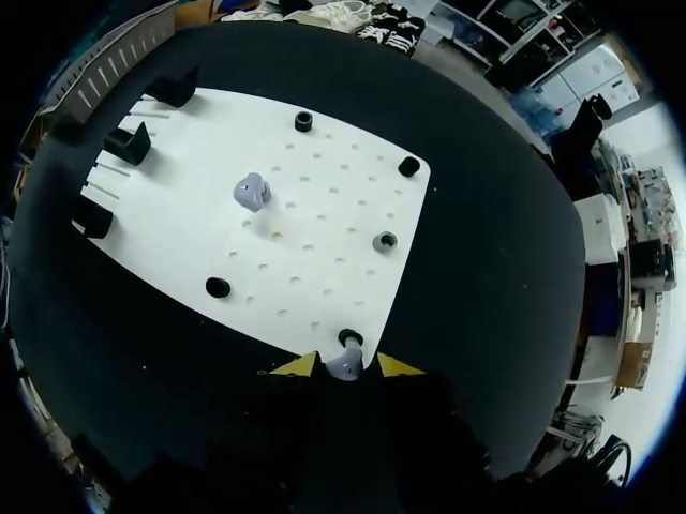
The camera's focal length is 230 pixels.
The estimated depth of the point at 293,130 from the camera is 13.4 cm.
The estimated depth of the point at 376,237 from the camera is 13.1 cm.
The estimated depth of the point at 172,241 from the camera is 11.1 cm.
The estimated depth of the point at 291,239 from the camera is 12.8 cm.
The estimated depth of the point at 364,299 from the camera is 13.4 cm.
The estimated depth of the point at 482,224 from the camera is 17.3 cm.
